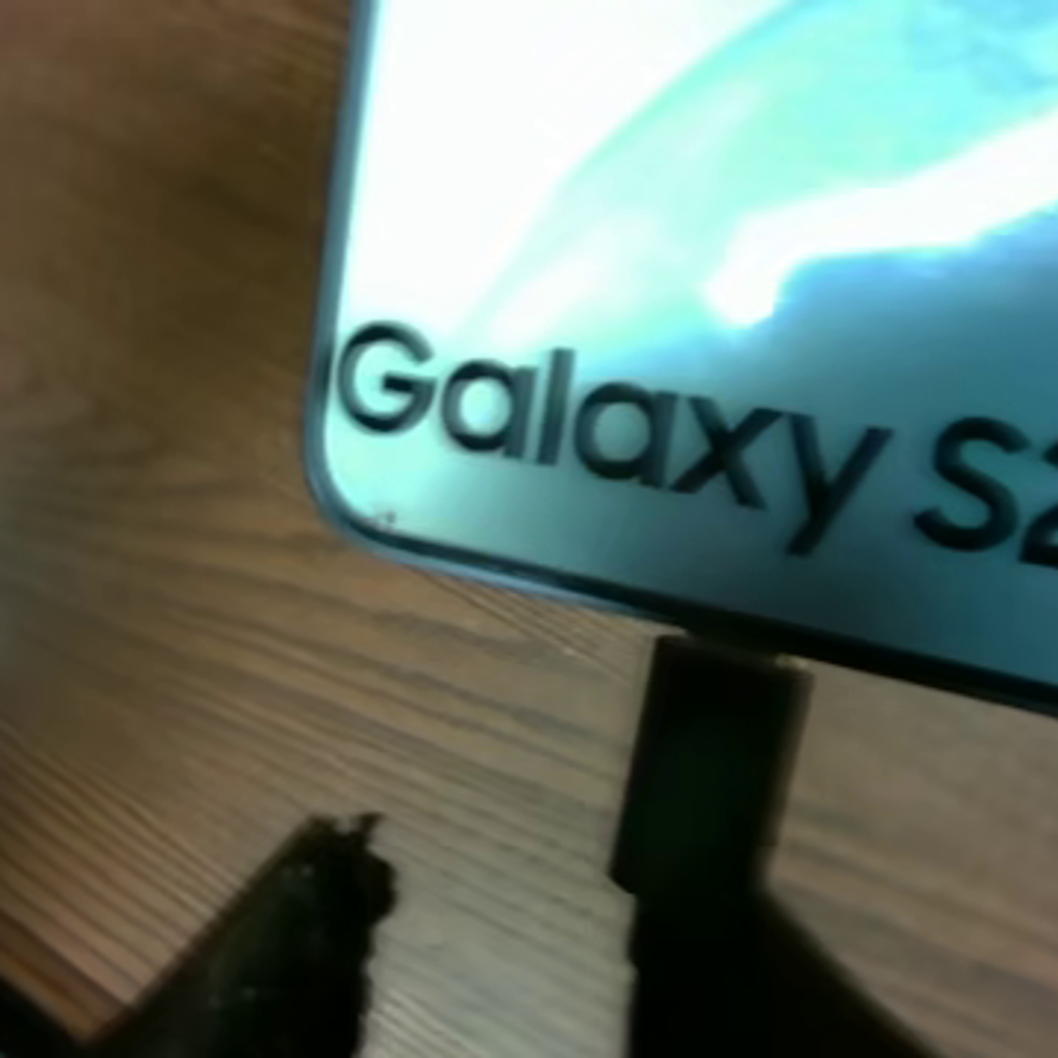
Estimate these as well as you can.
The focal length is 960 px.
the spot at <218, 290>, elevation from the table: 0.0cm
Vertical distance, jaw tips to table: 19.5cm
